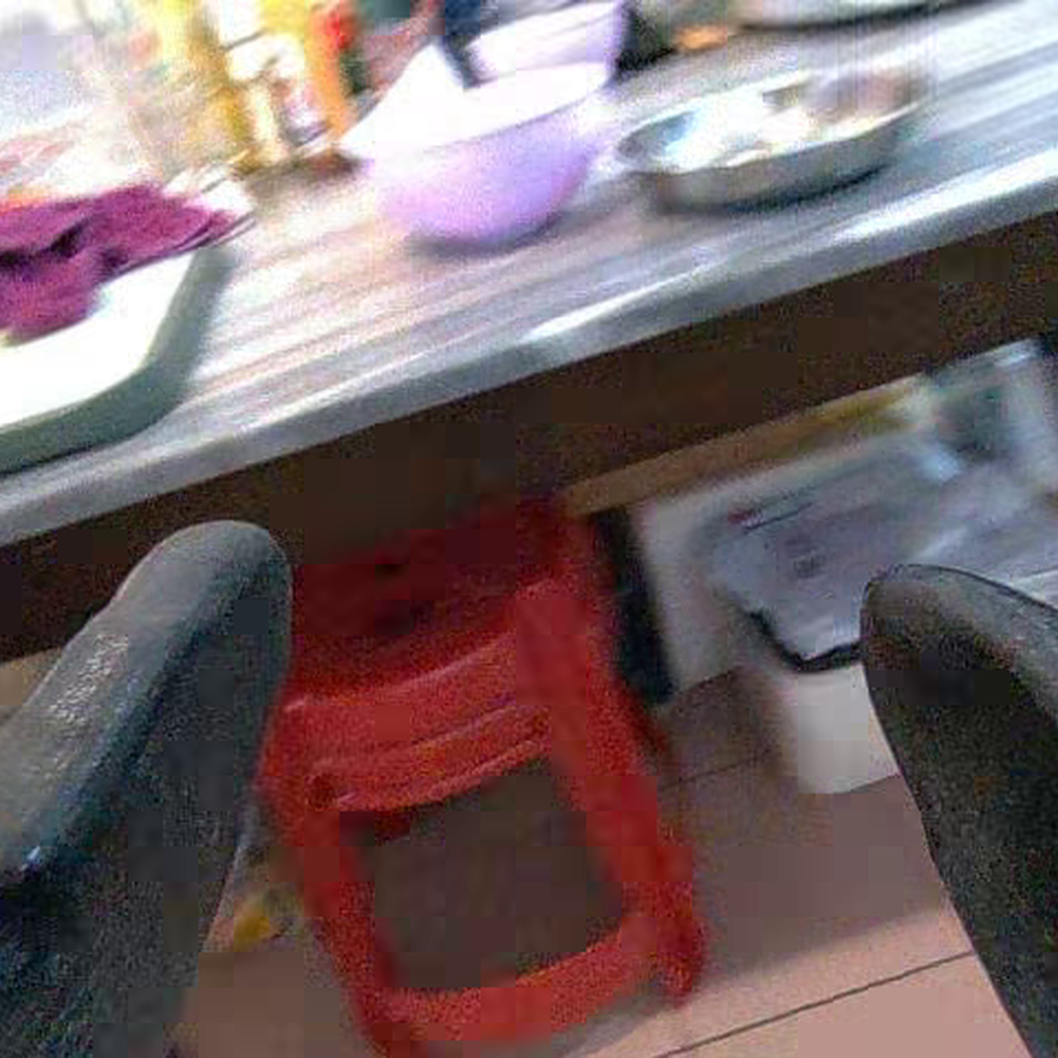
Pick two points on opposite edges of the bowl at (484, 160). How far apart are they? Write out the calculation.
Real size ≈ 12.5 cm
Edge pixels: (371, 179), (604, 142)
Size in pixels = √((604 − 371)² + (179 − 142)²) = 236 px
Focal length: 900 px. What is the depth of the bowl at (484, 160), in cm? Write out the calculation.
Depth = focal length × real size / size in pixels = 900 × 12.5 / 236 = 47.7 cm
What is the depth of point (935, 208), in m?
0.39
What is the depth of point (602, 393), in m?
0.39
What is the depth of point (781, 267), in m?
0.38
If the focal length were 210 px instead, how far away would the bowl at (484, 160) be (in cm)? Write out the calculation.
Depth = focal length × real size / size in pixels = 210 × 12.5 / 236 = 11.1 cm
